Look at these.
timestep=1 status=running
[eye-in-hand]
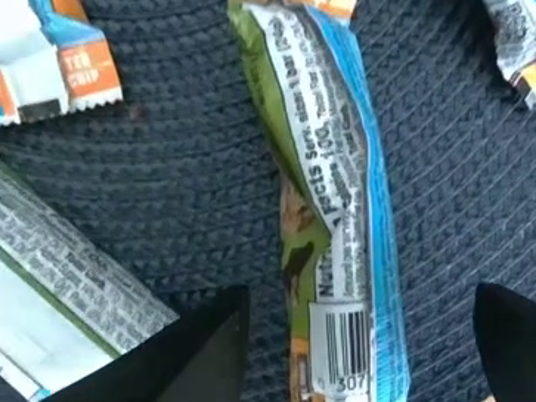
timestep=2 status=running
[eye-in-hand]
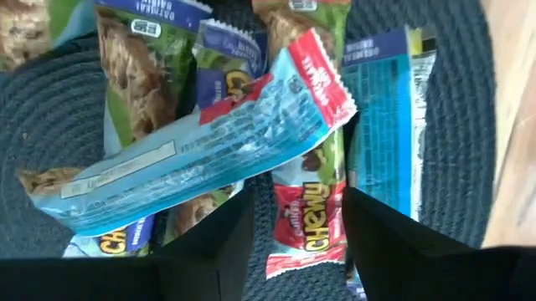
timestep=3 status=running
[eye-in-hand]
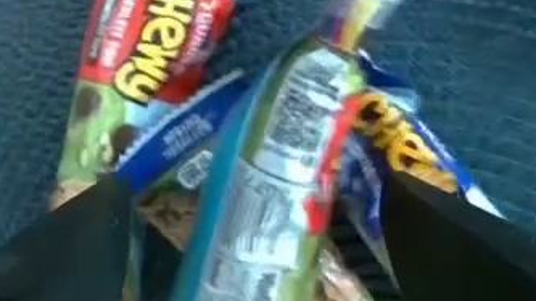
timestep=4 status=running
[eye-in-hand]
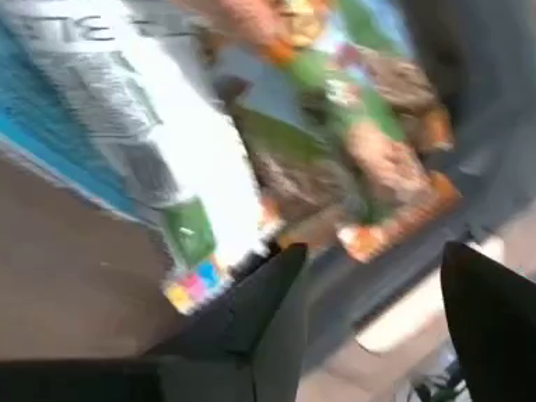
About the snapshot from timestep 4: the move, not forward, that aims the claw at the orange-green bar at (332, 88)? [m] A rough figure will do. 0.01 m to the left, then 0.04 m up
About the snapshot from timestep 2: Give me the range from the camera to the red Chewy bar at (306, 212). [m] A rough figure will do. 0.10 m
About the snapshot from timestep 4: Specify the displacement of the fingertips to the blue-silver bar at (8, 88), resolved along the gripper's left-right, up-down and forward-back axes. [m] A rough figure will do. 0.07 m to the left, then 0.04 m up, then 0.01 m back
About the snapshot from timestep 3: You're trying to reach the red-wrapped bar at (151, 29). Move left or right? left
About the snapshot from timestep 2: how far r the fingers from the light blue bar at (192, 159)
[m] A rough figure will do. 0.05 m
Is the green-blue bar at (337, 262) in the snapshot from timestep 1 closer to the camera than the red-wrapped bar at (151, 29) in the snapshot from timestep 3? yes
